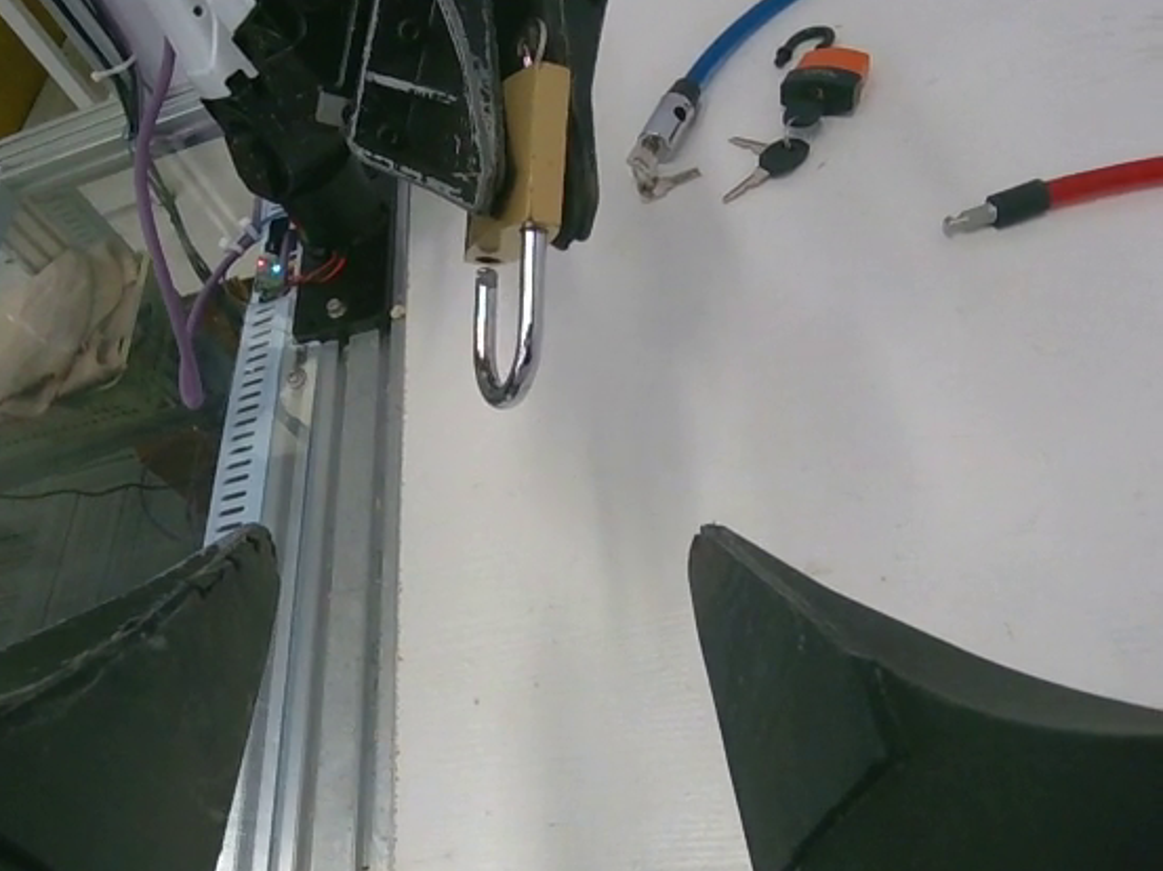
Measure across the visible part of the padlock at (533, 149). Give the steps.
Actual size ≈ 4.9 cm
Edge pixels: (504, 262), (556, 65)
Size in the image = √((556 − 504)² + (262 − 65)²) = 204 px
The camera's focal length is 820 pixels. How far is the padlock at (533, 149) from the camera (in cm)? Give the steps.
Distance from the camera = focal length × actual size ÷ size in the image = 820 × 4.9 ÷ 204 = 19.7 cm
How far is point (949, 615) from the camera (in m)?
0.337
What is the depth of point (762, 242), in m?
0.476
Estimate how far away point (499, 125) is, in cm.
20.1
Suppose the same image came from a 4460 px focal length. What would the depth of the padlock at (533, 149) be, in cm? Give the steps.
Distance from the camera = focal length × actual size ÷ size in the image = 4460 × 4.9 ÷ 204 = 107.1 cm
